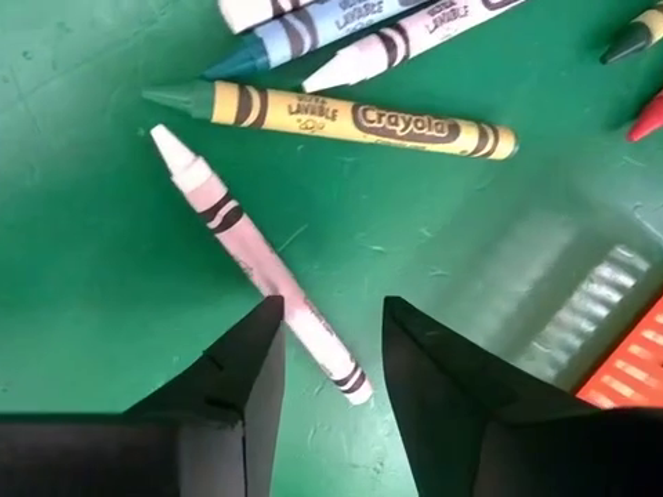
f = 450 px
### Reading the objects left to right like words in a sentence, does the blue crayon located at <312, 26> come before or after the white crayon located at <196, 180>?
after

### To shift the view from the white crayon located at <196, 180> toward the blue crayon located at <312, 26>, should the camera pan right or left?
right

